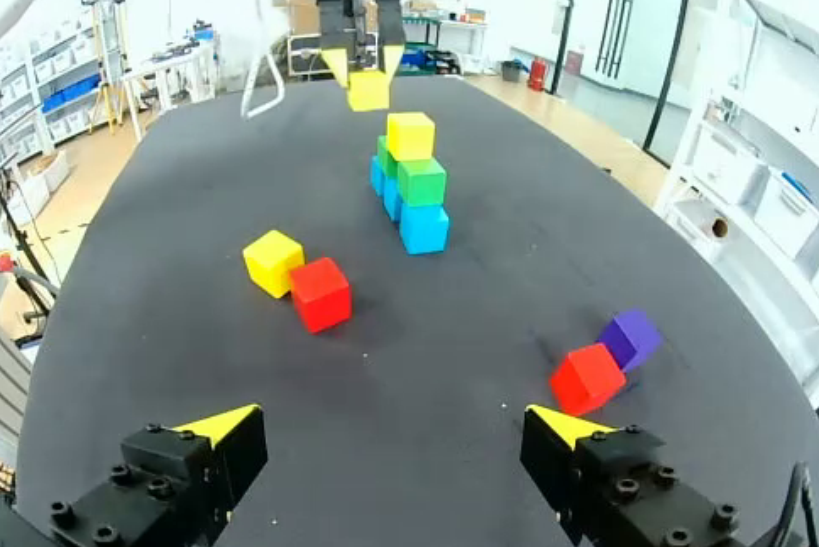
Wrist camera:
Query: Any idea how far the end blue cube located at (423,226) is from the purple cube located at (630,336)? Answer in a sentence.
Result: The end blue cube located at (423,226) and the purple cube located at (630,336) sit about 16.6 cm from each other.
Query: Planning a pinch grasp: is the end blue cube located at (423,226) narrower than the 8.1 cm finger gap? True or false?
Result: True
Query: how far away is the red cube located at (318,285) from the camera in this shot
Answer in a sentence.
Result: The distance from the camera to the red cube located at (318,285) is 20.7 cm.
Query: For the log: distance between the yellow cube located at (413,129) and the red cube located at (318,285)? Answer in a sentence.
Result: The red cube located at (318,285) lies at a distance from the yellow cube located at (413,129) of about 13.7 cm.
Query: Which one is more distant from the lens: the purple cube located at (630,336) or the end blue cube located at (423,226)? Answer in a sentence.
Result: Comparing how far the purple cube located at (630,336) and the end blue cube located at (423,226) are from the camera, the farther is the end blue cube.
Query: What is the distance between the camera and the yellow cube located at (413,129)? Answer in a sentence.
Result: Measured from the camera, the yellow cube located at (413,129) is 25.0 cm away.
